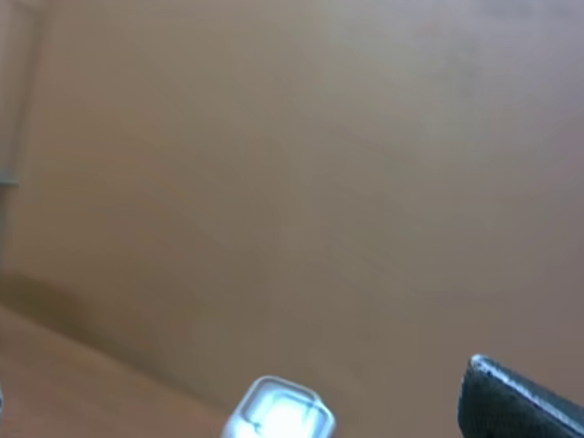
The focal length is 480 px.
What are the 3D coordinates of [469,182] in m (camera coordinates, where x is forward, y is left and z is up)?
(0.619, -0.215, 0.045)

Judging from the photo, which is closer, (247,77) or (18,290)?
(247,77)

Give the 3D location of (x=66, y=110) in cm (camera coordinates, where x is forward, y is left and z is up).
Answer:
(88.1, 44.1, 21.2)

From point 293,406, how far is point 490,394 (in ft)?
1.738

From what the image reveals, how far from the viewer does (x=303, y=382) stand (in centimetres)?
68.2

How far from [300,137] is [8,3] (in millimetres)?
730

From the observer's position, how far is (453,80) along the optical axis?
631mm

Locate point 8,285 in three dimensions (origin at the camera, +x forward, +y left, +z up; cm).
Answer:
(91.5, 58.4, -13.9)

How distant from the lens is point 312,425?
560 millimetres

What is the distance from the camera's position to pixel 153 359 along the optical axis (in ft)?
2.539

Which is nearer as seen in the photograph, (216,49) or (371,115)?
(371,115)

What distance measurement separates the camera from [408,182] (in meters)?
0.644

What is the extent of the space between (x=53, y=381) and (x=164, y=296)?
20.8 cm

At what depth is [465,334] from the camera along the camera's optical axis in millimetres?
614

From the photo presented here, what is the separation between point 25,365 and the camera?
0.690 metres

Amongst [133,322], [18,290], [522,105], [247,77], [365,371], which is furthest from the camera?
[18,290]

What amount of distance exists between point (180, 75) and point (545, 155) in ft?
1.786

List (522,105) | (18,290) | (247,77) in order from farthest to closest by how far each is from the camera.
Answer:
(18,290) > (247,77) > (522,105)

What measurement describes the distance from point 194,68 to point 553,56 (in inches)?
19.79

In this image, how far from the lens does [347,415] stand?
659 millimetres

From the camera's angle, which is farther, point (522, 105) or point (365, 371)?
point (365, 371)

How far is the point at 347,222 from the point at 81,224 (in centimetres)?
49.9

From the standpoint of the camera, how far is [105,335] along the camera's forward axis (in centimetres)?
81.5
